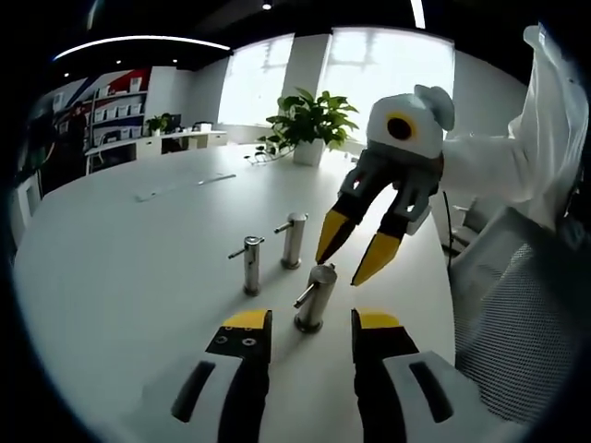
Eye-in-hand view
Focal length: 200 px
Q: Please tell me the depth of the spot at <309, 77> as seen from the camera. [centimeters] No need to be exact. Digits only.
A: 224
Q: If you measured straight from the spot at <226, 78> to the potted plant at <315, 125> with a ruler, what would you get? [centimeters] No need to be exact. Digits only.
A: 407
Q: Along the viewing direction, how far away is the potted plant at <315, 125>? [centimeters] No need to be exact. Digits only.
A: 69
